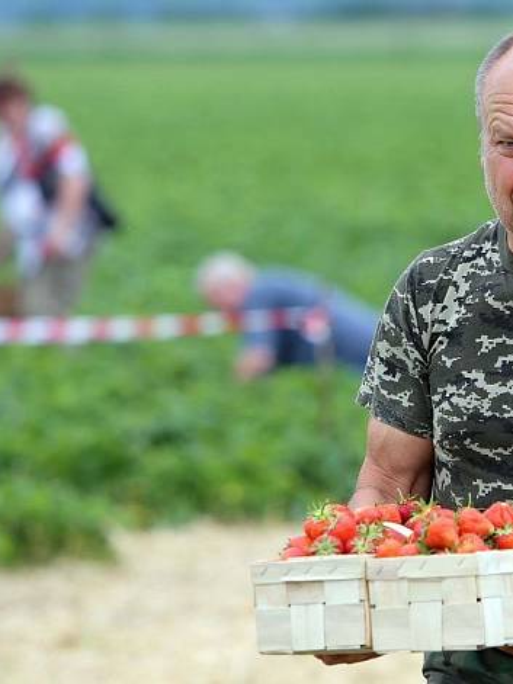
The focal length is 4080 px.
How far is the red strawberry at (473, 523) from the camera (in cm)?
649.6
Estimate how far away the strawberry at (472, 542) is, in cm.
643.4
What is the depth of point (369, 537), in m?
6.660
